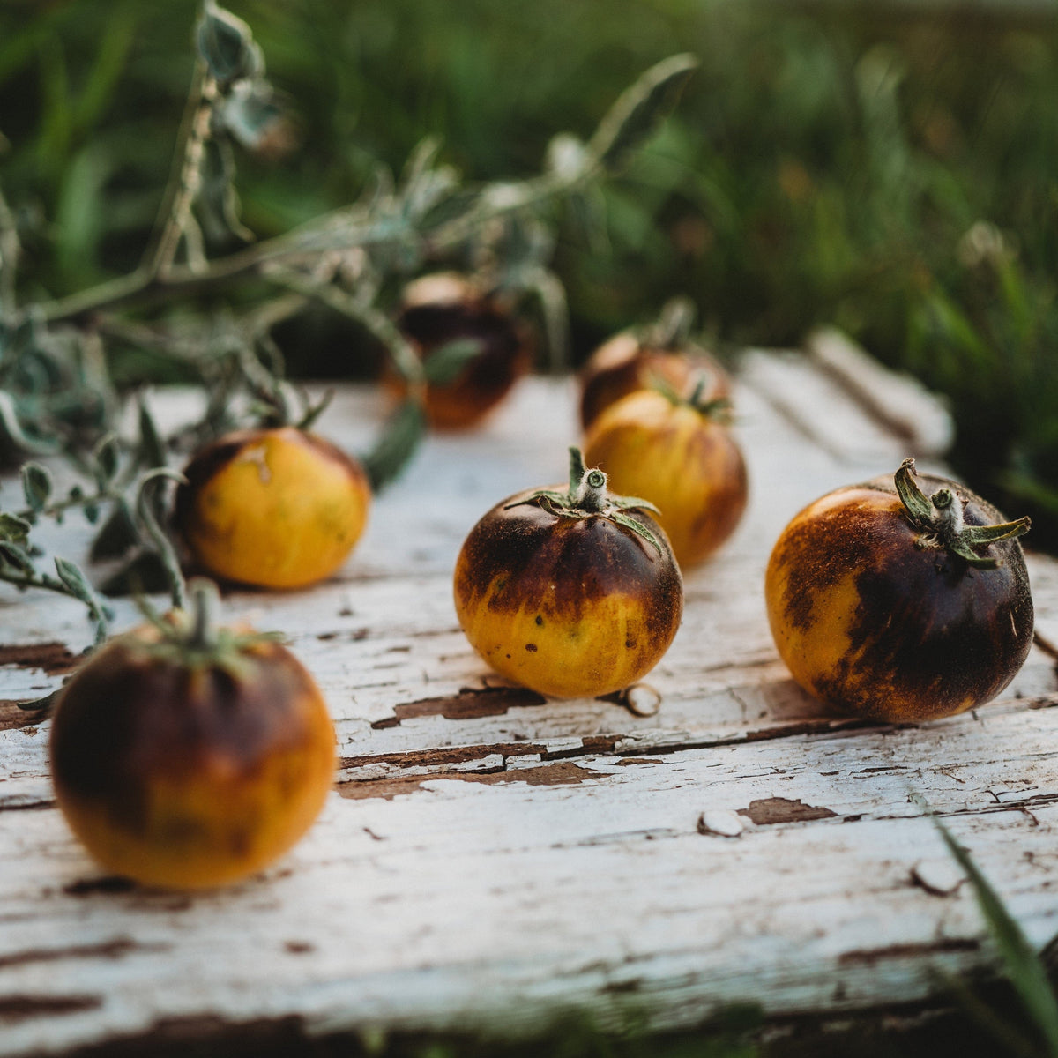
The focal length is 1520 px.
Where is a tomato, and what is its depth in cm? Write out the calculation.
Pixel: (190, 756)
Edges: (53, 767), (332, 744)
Size in pixels = √((332 − 53)² + (767 − 744)²) = 280 px
True size ≈ 4.4 cm
Depth = focal length × true size ÷ size in pixels = 1520 × 4.4 ÷ 280 = 23.9 cm
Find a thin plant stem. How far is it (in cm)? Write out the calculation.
Pixel: (186, 184)
Edges: (163, 275), (201, 65)
Size in pixels = √((201 − 163)² + (275 − 65)²) = 213 px
True size ≈ 4.9 cm
Depth = focal length × true size ÷ size in pixels = 1520 × 4.9 ÷ 213 = 35.0 cm
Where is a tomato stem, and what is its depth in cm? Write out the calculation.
Pixel: (950, 522)
Edges: (893, 480), (999, 562)
Size in pixels = √((999 − 893)² + (562 − 480)²) = 134 px
True size ≈ 2.5 cm
Depth = focal length × true size ÷ size in pixels = 1520 × 2.5 ÷ 134 = 28.4 cm
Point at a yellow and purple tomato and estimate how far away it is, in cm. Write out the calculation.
Pixel: (900, 598)
Edges: (765, 585), (1031, 610)
Size in pixels = √((1031 − 765)² + (610 − 585)²) = 267 px
True size ≈ 5.0 cm
Depth = focal length × true size ÷ size in pixels = 1520 × 5.0 ÷ 267 = 28.5 cm
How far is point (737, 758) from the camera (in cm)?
29.4
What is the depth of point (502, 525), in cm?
29.1
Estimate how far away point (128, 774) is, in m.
0.237
